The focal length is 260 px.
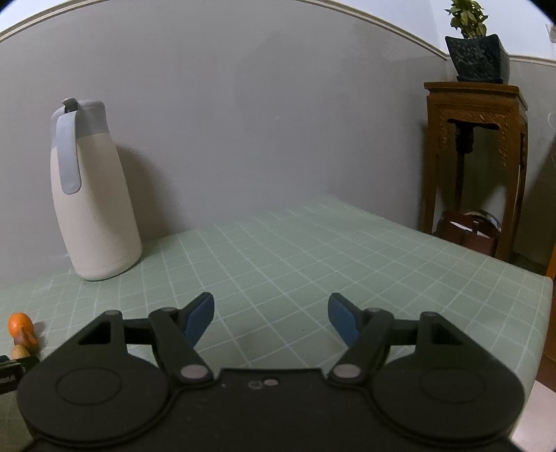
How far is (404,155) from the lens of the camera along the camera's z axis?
72.7 cm

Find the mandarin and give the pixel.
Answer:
(21, 322)

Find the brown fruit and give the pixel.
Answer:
[26, 338]

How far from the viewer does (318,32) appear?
1.558 feet

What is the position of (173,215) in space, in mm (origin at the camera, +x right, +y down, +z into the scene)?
(-194, -42, 469)

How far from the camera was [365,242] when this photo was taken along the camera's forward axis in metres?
0.373

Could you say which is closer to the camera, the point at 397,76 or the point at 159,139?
the point at 159,139

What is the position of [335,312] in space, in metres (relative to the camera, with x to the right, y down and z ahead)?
(0.031, 0.037, 0.120)

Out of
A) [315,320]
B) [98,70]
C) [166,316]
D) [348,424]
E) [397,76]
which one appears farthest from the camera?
[397,76]

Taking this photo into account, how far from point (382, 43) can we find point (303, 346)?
2.716ft

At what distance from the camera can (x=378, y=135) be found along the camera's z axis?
65.1cm

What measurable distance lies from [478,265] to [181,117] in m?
0.547

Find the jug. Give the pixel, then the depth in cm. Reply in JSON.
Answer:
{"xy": [92, 209], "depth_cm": 28.1}

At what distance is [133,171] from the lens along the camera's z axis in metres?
0.409

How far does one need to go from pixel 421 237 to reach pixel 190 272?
0.360m

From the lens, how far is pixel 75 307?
10.14 inches

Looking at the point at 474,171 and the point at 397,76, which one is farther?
the point at 474,171

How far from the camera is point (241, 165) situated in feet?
1.653

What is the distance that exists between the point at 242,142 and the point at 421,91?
0.704 m

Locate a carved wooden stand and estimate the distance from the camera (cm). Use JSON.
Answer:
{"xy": [476, 156], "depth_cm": 79.7}

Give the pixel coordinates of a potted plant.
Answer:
(478, 52)

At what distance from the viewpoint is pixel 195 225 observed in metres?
0.496
